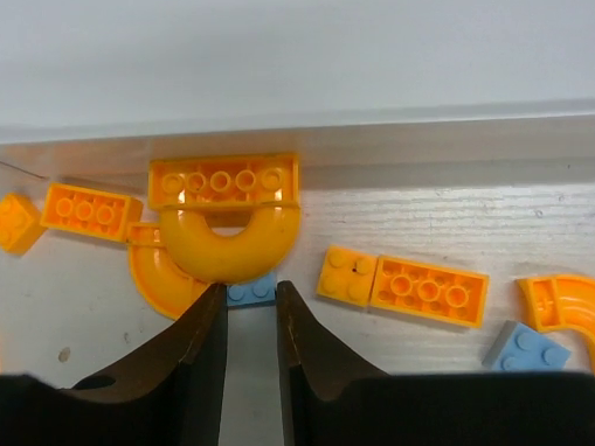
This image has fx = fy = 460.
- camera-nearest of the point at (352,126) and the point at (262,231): The point at (352,126).
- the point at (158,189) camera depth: 6 inches.
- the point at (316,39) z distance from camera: 6 inches.
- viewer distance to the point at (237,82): 6 inches.
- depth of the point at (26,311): 6 inches.
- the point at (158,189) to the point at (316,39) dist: 3 inches.
